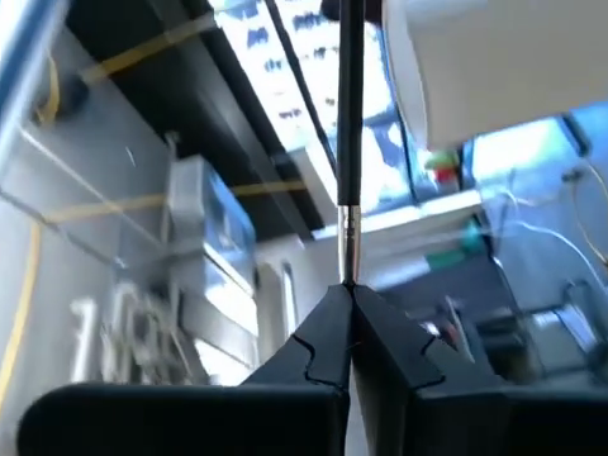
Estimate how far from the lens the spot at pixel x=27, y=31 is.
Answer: 1.34 meters
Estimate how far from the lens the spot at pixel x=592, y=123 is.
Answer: 2.34 meters
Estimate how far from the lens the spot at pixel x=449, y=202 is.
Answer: 5.09 meters
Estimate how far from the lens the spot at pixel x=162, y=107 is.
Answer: 3.55 meters
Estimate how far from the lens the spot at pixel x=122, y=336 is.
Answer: 2.56 meters
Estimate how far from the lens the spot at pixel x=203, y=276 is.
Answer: 3.40 meters
